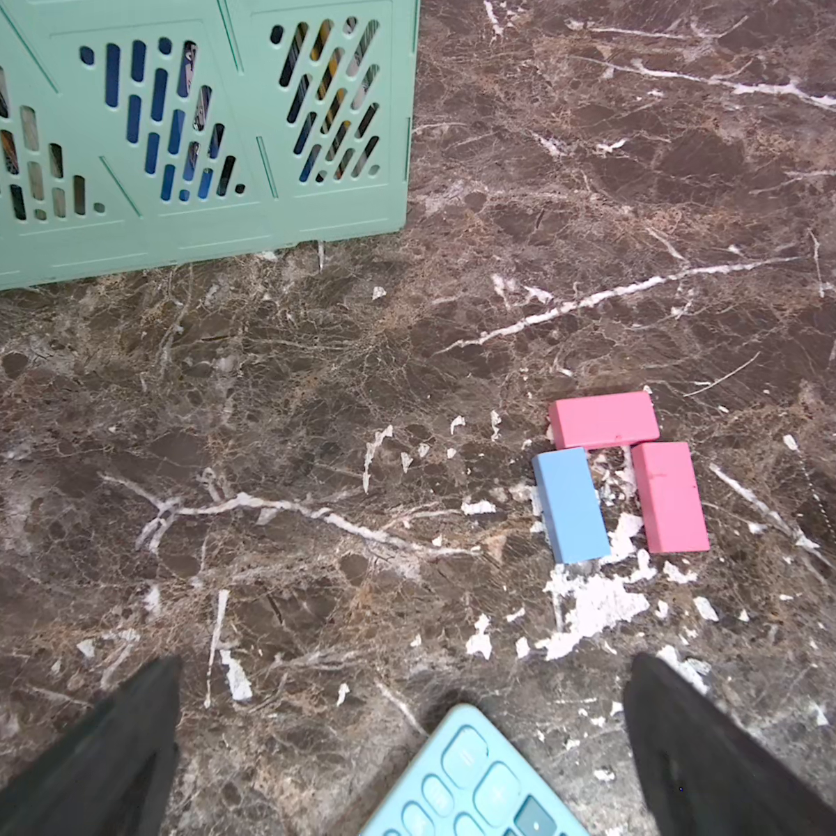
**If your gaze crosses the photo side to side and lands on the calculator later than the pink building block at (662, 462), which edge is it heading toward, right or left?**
Left

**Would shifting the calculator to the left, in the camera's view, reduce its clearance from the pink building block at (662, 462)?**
No

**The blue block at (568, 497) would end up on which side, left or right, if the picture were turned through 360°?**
Right

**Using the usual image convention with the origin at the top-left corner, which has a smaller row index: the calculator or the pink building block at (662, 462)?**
The pink building block

